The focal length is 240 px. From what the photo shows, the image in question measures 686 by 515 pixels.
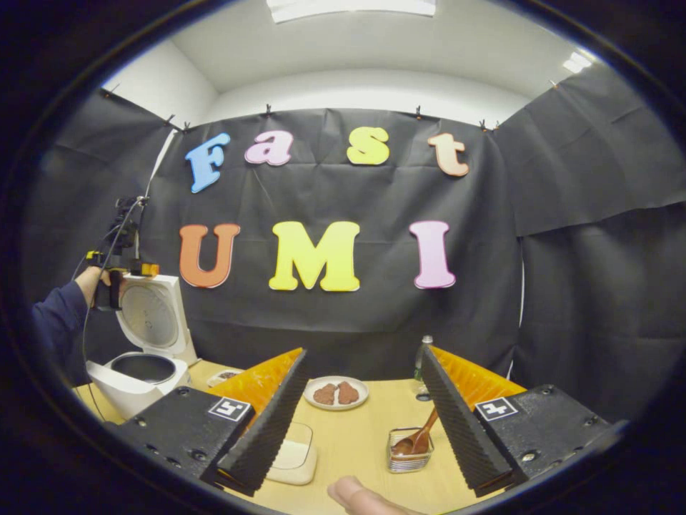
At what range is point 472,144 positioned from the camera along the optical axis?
0.988m

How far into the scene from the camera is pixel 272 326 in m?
0.836

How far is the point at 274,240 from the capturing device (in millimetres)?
910

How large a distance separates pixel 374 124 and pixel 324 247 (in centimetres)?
79.4

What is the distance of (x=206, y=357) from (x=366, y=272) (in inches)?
32.43

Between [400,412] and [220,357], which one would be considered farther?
[220,357]

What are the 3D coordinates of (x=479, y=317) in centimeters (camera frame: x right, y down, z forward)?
(57.7, 29.4, 82.2)

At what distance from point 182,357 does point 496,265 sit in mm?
1376

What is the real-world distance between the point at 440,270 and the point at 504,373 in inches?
27.99

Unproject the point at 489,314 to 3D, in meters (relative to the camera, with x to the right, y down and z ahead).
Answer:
(0.628, 0.280, 0.817)

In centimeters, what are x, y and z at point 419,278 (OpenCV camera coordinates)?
(30.0, 9.4, 85.9)

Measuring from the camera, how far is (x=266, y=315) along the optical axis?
2.771 ft

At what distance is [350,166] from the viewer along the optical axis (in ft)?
3.191

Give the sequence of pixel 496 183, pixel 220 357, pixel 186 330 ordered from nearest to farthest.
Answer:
1. pixel 186 330
2. pixel 220 357
3. pixel 496 183

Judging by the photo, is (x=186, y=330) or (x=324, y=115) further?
(x=324, y=115)

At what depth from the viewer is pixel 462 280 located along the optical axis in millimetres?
857

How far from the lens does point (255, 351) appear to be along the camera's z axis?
2.654ft

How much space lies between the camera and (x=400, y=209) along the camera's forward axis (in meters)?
0.930

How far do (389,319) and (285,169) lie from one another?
0.857m

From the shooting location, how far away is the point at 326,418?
47.2 cm

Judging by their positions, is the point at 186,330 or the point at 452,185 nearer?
the point at 186,330

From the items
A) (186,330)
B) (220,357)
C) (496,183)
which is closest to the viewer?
(186,330)

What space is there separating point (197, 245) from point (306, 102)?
3.630 ft
